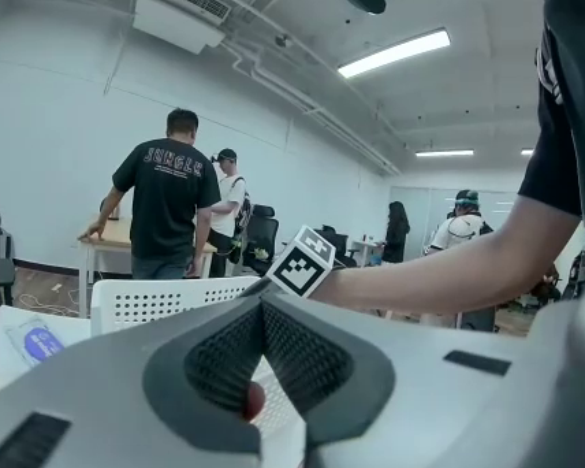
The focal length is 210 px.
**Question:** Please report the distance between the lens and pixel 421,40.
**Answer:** Pixel 421,40 has a depth from the camera of 1.25 meters.

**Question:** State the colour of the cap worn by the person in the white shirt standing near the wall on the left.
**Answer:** The cap is black.

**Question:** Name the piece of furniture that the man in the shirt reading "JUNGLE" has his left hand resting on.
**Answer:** A table

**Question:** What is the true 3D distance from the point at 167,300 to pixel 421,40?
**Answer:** Going straight from the point at 167,300 to pixel 421,40 covers 2.48 meters.

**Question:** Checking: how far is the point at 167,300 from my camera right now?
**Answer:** The point at 167,300 is at a depth of 0.35 meters.

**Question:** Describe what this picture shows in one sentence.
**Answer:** A gripper is in the foreground of a bright indoor workspace, with an arm reaching across on the right and several people standing among tables and office chairs behind.

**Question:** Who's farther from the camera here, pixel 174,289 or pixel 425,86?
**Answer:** When pixel 174,289 and pixel 425,86 are compared by camera distance, the farther is pixel 425,86.

